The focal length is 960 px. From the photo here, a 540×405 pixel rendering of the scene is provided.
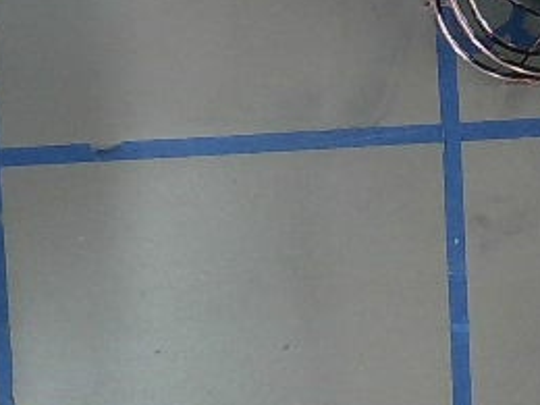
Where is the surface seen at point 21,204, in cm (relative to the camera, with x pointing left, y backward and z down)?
(13.1, -52.3, 0.1)

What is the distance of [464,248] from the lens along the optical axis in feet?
1.641

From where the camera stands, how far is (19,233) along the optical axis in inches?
20.65

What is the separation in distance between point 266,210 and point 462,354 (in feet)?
0.421

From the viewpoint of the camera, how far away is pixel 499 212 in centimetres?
49.6

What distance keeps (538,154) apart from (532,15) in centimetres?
15.8

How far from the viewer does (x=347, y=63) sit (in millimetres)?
497

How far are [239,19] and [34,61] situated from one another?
111mm

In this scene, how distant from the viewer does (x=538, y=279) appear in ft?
1.632

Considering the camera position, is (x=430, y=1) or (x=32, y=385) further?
(x=32, y=385)

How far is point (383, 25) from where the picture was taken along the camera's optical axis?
493 millimetres

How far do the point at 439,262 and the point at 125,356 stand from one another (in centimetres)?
17.5

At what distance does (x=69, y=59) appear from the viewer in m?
0.512

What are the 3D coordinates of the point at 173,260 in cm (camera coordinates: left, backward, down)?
(5.1, -51.7, 3.1)

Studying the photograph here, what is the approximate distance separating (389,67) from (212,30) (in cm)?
9.4

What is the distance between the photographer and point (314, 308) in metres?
0.512

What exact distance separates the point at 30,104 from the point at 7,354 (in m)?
0.134

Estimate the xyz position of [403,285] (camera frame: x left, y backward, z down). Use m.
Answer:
(-0.071, -0.505, 0.044)

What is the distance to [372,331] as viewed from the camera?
0.510 m
